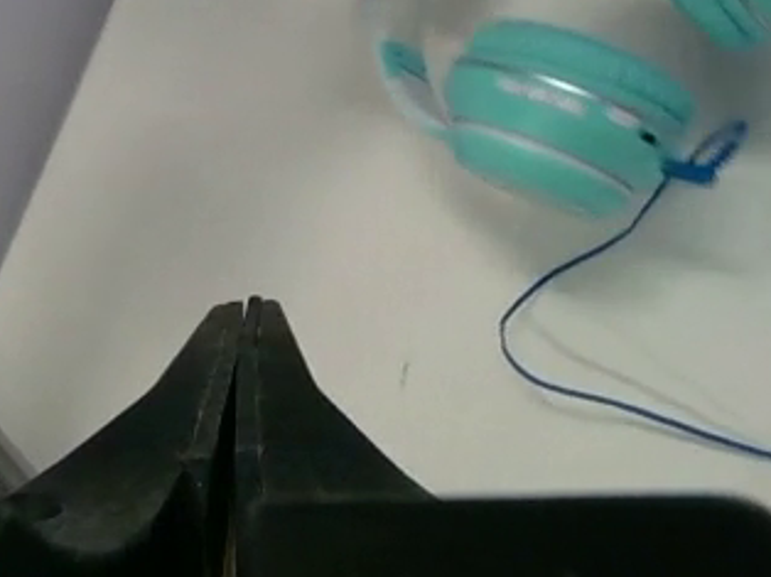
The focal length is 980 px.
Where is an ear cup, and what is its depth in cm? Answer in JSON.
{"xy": [568, 121], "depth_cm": 32.6}
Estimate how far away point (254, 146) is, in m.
0.60
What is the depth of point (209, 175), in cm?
62.1
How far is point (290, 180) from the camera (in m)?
0.56
